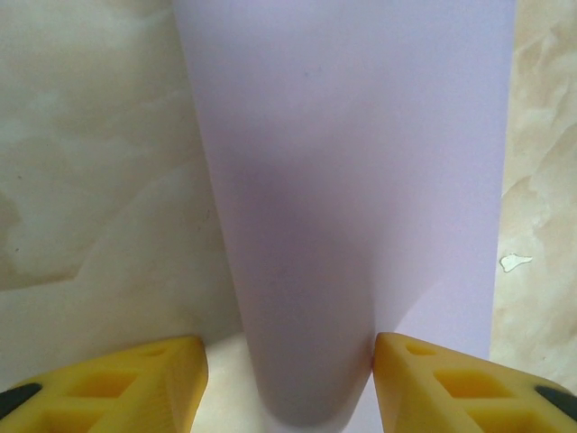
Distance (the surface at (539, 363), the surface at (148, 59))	18.7cm
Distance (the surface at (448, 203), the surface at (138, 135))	8.6cm
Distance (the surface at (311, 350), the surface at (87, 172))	7.3cm
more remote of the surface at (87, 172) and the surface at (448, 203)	the surface at (448, 203)
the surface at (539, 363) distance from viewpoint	15.3cm
